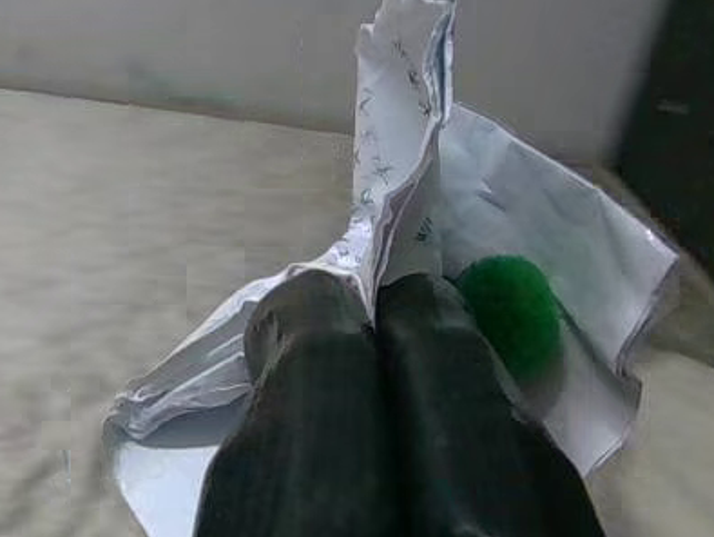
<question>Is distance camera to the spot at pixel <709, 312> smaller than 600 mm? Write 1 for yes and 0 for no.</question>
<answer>0</answer>
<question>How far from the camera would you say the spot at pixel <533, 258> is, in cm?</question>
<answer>12.1 cm</answer>
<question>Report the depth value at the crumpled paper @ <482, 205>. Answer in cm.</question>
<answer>12.3 cm</answer>
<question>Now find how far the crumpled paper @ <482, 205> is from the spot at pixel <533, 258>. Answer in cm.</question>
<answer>1.2 cm</answer>
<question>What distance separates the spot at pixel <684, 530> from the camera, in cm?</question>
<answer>45.7 cm</answer>
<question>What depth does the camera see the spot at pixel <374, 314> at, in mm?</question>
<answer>91 mm</answer>
